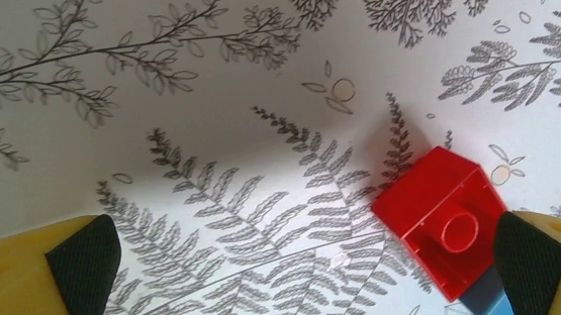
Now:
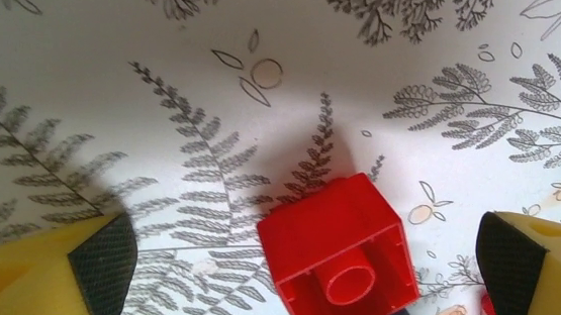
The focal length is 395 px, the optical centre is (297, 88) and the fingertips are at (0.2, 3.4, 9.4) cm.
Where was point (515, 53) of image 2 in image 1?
[524, 19]
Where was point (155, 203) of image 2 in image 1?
[291, 211]
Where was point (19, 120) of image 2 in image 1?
[191, 168]
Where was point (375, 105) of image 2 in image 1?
[429, 92]
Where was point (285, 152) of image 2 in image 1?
[374, 147]
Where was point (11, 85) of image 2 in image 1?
[182, 144]
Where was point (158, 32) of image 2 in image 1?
[264, 81]
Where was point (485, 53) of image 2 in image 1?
[500, 26]
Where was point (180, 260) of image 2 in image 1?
[320, 258]
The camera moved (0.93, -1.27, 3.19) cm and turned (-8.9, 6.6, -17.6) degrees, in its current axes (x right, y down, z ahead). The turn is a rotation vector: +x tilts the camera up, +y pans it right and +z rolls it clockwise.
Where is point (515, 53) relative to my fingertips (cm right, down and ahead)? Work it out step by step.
In image 1: (524, 19)
Lens distortion: small
Corrected for the turn = (524, 19) rotated by (8.9, -6.6, 17.6) degrees = (491, 25)
Shift in y = 25 - 53 = -28 px
Pixels from centre = 25 - 88 = -63 px
Depth = (focal length * move down - pixels from centre * move ahead) / shift = (395 * (-1.27) - (-63) * 3.19) / (-28) = (-501.65 - (-200.97)) / (-28) = -300.68 / (-28) = 10.7 cm
Right of the camera = (x - centre x) * depth / focal length = (515 - 297) * 10.7 / 395 = 5.9 cm
Down from the camera = (y - centre y) * depth / focal length = (53 - 88) * 10.7 / 395 = -0.9 cm
Offset = (right, down, depth) - fingertips = (5.9, -0.9, 10.7) - (0.2, 3.4, 9.4) = (5.7, -4.3, 1.3) cm
Between the fingers? no
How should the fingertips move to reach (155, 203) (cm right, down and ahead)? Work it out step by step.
In image 1: (291, 211)
Lens distortion: small
Corrected for the turn = (291, 211) rotated by (8.9, -6.6, 17.6) degrees = (220, 134)
Shift in y = 134 - 203 = -69 px
Pixels from centre = 134 - 88 = 46 px
Depth = (focal length * move down - pixels from centre * move ahead) / shift = (395 * (-1.27) - 46 * 3.19) / (-69) = (-501.65 - 146.74) / (-69) = -648.39 / (-69) = 9.4 cm
Right of the camera = (x - centre x) * depth / focal length = (155 - 297) * 9.4 / 395 = -3.4 cm
Down from the camera = (y - centre y) * depth / focal length = (203 - 88) * 9.4 / 395 = 2.7 cm
Offset = (right, down, depth) - fingertips = (-3.4, 2.7, 9.4) - (0.2, 3.4, 9.4) = (-3.6, -0.7, 0.0) cm
Between the fingers? maybe
